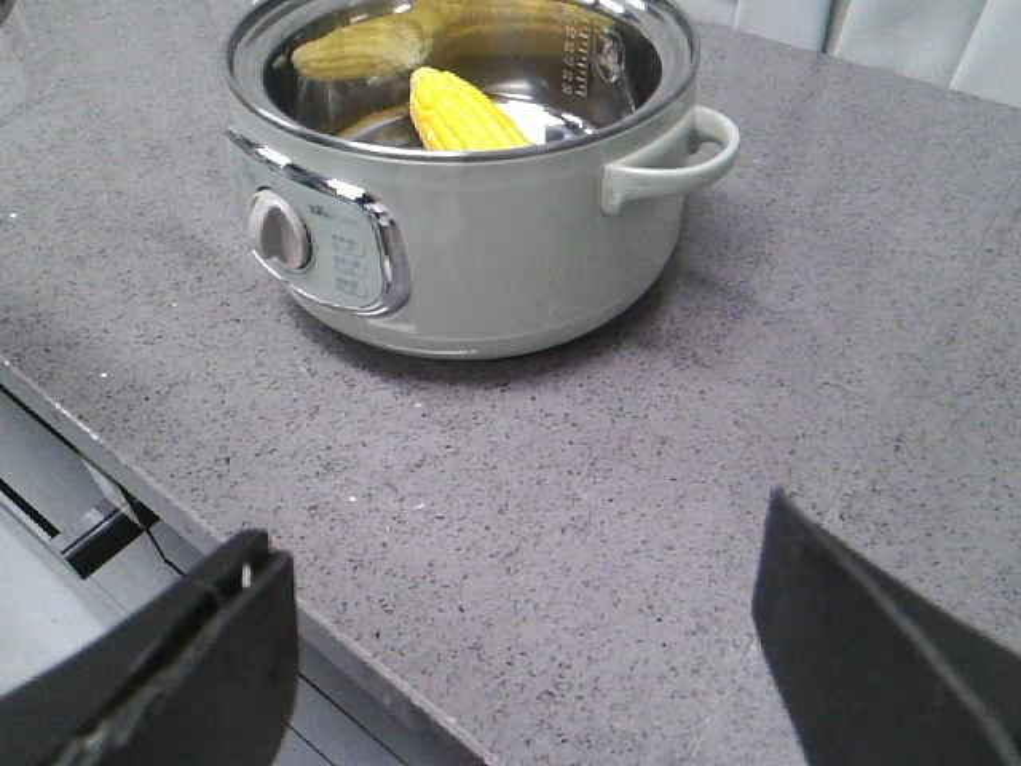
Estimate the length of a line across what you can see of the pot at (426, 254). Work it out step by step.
True size ≈ 22.8 cm
Edges: (233, 178), (715, 178)
Size in pixels = 715 − 233 = 482 px
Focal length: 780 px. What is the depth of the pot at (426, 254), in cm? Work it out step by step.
Distance from the camera = focal length × true size / size in pixels = 780 × 22.8 / 482 = 36.9 cm
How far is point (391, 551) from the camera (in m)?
0.344
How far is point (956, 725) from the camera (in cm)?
6.7
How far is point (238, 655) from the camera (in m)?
0.097
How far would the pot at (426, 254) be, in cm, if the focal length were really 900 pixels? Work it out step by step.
Distance from the camera = focal length × true size / size in pixels = 900 × 22.8 / 482 = 42.6 cm
